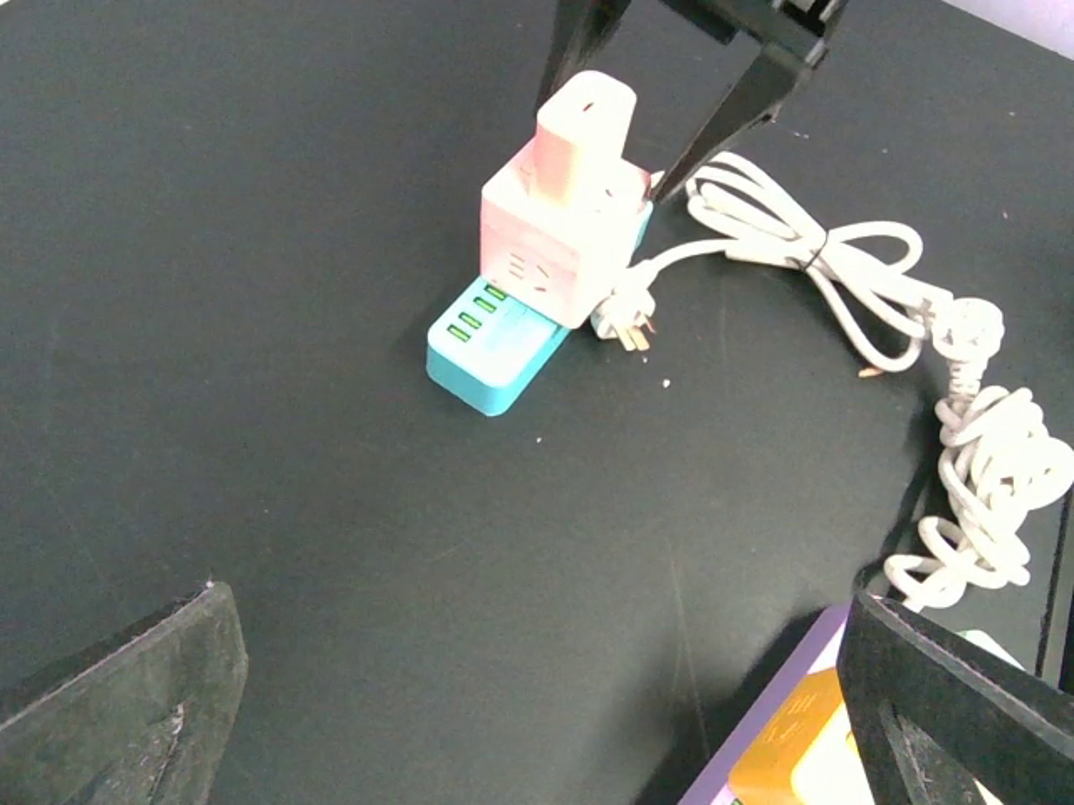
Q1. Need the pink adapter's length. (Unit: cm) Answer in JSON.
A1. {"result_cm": 10.3}

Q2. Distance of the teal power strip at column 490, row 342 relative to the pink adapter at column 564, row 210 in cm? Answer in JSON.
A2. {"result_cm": 7.3}

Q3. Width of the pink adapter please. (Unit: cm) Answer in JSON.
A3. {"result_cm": 6.6}

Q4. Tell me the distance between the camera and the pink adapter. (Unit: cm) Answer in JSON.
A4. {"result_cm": 27.6}

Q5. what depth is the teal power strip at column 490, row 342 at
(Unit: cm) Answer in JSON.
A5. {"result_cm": 31.5}

